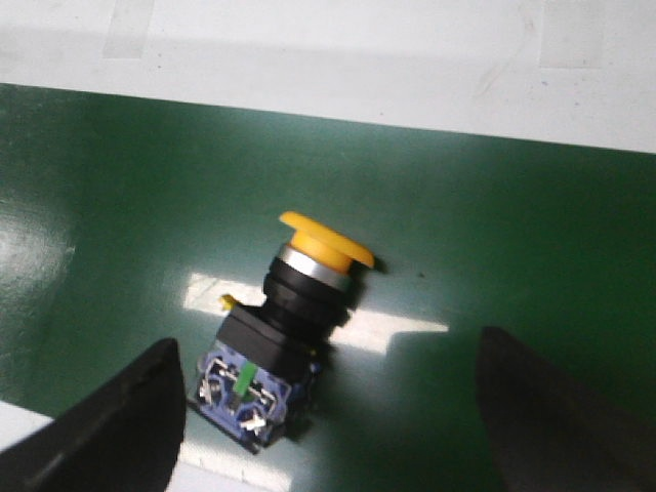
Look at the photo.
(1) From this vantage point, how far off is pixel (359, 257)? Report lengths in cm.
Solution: 17.7
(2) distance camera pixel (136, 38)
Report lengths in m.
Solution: 0.256
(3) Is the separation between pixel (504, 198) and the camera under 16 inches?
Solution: Yep
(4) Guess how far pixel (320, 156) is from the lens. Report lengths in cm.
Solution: 21.1
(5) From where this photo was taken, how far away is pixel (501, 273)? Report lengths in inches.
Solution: 7.3
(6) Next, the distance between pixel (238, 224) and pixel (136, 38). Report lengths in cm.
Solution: 12.0
